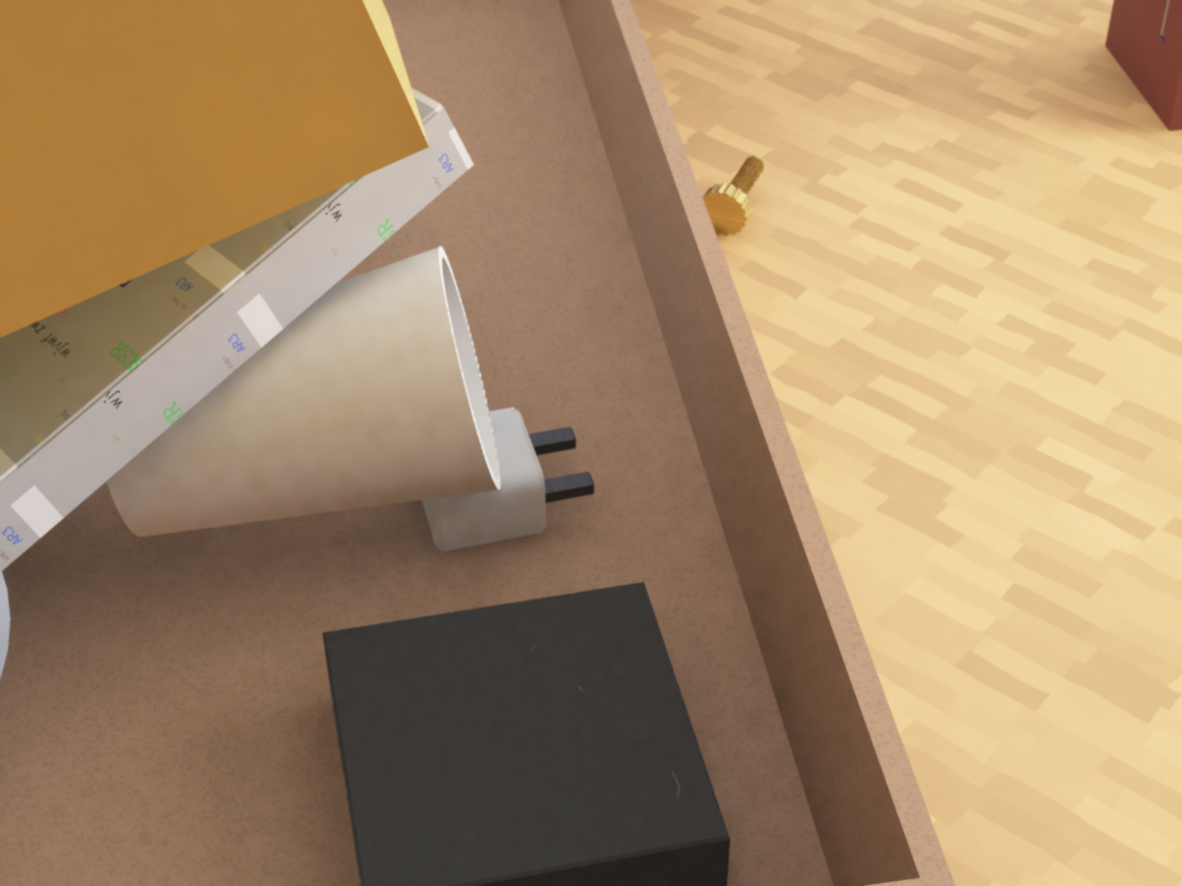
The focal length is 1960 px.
For this image, determine the depth of the point at (1159, 8). [meters] Return JSON. -> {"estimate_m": 0.775}
Tell me how far into the scene the point at (619, 488) sits, measured from the camera. [meters] Return JSON. -> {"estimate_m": 0.619}
how far away is the point at (798, 557) from the camera in this shot
[meters] Return JSON. -> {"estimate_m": 0.503}
How far from the camera would you say the point at (455, 375) is? [meters] Return JSON. -> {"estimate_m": 0.532}
How far is the bolt at (733, 199) from me, looking through this camera? [meters] Return JSON. -> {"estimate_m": 0.716}
What depth does the camera see the cup at (329, 414) at? [meters] Return JSON. -> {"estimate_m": 0.536}
Looking from the camera, how much further away is the point at (98, 498) than the point at (627, 758)? [meters] Return JSON. -> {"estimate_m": 0.116}
